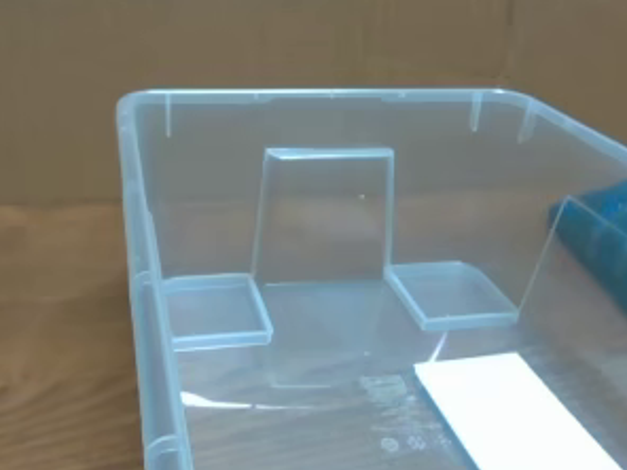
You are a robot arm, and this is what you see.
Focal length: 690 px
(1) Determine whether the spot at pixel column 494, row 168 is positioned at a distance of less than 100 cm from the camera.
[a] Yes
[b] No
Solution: [a]
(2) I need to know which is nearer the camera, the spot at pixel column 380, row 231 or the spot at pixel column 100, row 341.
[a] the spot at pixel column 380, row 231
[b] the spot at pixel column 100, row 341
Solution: [b]
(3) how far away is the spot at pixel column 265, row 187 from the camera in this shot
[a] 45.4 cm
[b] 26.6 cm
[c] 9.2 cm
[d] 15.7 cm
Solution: [a]
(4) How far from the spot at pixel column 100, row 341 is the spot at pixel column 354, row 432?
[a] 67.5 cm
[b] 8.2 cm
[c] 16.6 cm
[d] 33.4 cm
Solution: [c]
